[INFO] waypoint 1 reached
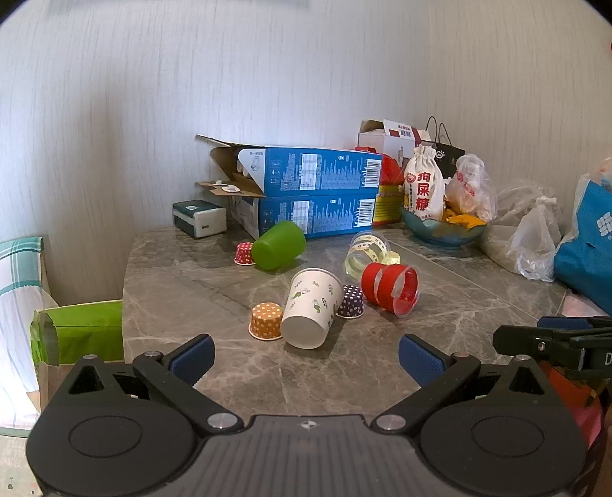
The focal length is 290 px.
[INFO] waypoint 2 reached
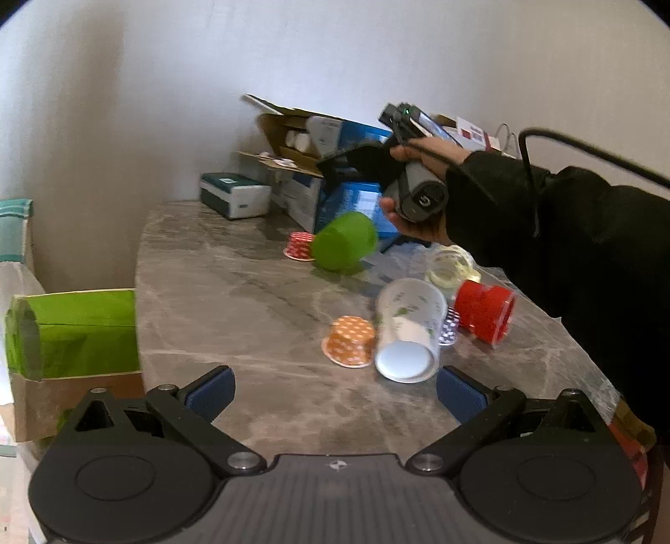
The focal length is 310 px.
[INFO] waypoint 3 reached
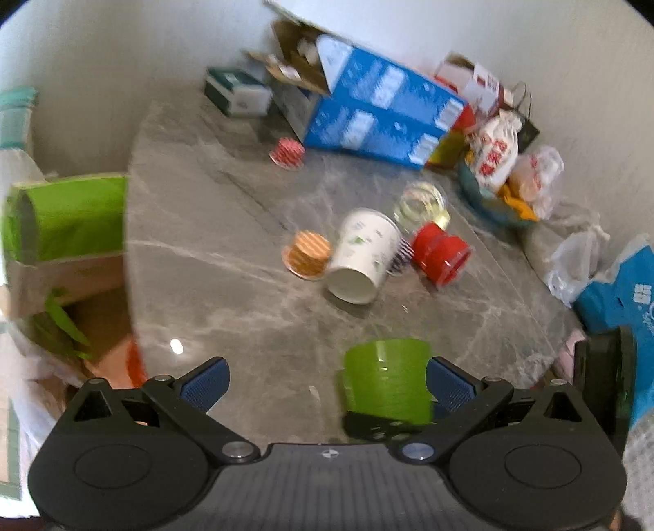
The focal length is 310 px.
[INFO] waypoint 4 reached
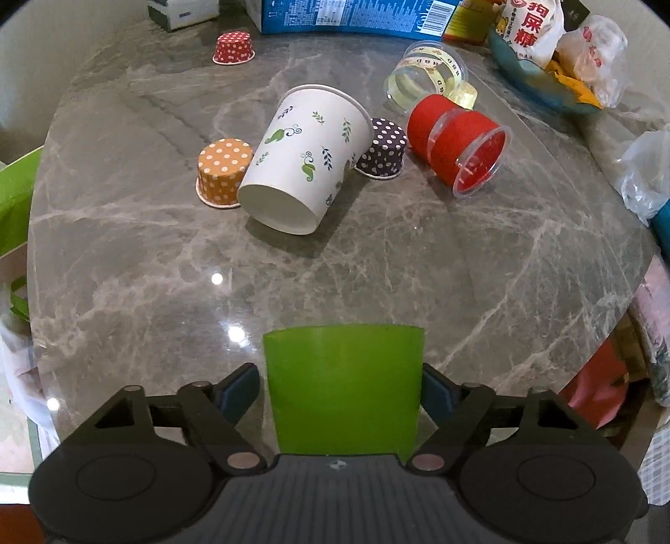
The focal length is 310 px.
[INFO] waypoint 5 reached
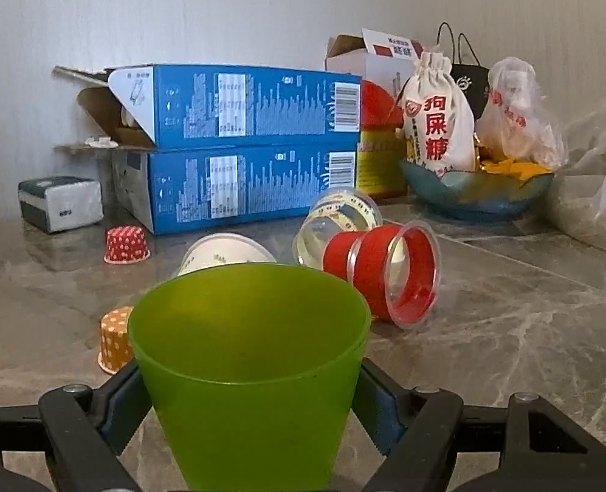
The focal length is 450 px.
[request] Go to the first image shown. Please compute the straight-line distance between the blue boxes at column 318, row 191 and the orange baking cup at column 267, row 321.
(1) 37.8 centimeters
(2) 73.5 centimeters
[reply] 1
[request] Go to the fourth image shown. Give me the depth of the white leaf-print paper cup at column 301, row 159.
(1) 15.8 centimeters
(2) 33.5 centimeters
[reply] 1
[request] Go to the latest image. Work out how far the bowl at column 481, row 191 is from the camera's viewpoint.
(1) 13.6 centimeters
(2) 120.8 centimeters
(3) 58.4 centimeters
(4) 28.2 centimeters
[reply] 3
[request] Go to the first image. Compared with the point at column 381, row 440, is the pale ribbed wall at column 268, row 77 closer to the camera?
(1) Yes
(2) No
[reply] 2
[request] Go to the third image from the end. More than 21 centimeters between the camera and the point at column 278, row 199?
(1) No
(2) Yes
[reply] 2
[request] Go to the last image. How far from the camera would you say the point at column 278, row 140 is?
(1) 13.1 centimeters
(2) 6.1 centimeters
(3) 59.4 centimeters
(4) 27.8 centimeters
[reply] 3
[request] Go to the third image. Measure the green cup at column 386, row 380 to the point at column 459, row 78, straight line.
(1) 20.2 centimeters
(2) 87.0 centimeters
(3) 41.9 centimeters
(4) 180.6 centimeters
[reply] 2
